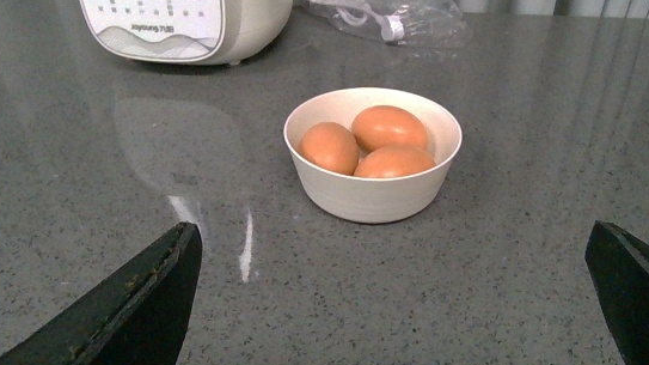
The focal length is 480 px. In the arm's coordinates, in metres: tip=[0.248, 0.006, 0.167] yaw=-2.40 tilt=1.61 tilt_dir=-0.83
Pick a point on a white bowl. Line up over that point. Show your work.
White bowl: at (377, 189)
Going straight down, the gripper lands: below the image
Gap right in the image ≈ 0.007 m
Gap up in the image ≈ 0.153 m
Image right, in the arm's axes = (cos(yaw), sin(yaw)) = (cos(-2.40), sin(-2.40)) = (-0.737, -0.675)
Image up, in the arm's axes = (-sin(yaw), cos(yaw)) = (0.675, -0.737)
Move = gap right × image right + gap up × image up = 0.007 × (-0.737, -0.675) + 0.153 × (0.675, -0.737) = (0.098, -0.117) m
New position = tip + move = (0.248, 0.006) + (0.098, -0.117) = (0.346, -0.111) m
Distance to move = √(0.098² + (-0.117)²) = 0.153 m
Lined up before moving (within 0.02 m)? 0.153 ≥ 0.02, so no
